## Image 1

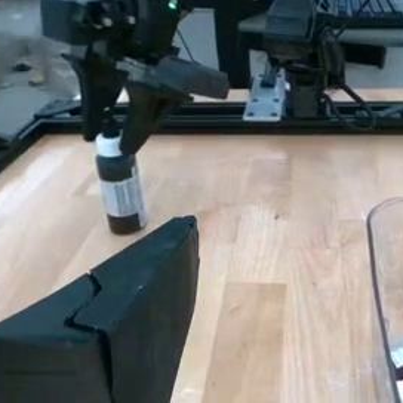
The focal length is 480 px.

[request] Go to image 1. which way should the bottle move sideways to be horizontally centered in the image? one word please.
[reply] Right
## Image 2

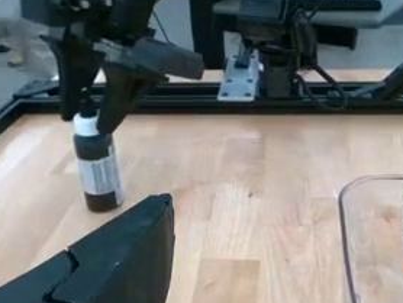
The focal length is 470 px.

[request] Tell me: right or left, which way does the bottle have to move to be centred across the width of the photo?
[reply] Right
